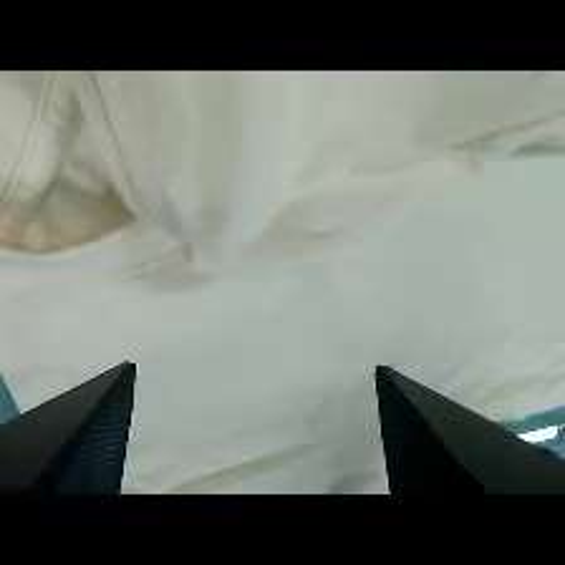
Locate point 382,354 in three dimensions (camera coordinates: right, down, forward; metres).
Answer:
(0.062, 0.032, 0.314)

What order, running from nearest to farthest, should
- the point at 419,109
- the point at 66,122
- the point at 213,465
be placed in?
the point at 66,122 < the point at 419,109 < the point at 213,465

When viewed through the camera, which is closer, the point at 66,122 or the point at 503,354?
the point at 66,122

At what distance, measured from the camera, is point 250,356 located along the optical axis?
0.897 ft

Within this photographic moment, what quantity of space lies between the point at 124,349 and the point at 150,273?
0.122 ft

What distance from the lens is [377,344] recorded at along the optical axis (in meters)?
0.307

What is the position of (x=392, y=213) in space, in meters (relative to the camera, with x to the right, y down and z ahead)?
(0.053, -0.033, 0.250)

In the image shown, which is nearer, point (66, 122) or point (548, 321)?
point (66, 122)

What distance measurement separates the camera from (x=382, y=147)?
22.5 cm

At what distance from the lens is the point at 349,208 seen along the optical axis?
0.782ft

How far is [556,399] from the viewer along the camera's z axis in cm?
44.8

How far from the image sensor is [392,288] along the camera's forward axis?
11.12 inches

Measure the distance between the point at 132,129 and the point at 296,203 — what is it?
0.069 metres

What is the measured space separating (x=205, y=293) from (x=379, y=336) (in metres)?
0.107

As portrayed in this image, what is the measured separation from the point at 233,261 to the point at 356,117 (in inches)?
2.72

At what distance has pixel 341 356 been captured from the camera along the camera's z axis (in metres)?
0.302

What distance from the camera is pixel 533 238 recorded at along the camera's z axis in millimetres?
302

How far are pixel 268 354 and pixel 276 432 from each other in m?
0.065

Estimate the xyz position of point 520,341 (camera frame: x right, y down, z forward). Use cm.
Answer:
(15.6, 3.0, 36.8)

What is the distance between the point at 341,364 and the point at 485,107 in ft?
0.452

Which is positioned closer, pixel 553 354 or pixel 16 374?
pixel 16 374

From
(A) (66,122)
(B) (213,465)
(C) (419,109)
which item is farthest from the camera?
(B) (213,465)

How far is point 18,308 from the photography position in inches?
8.09
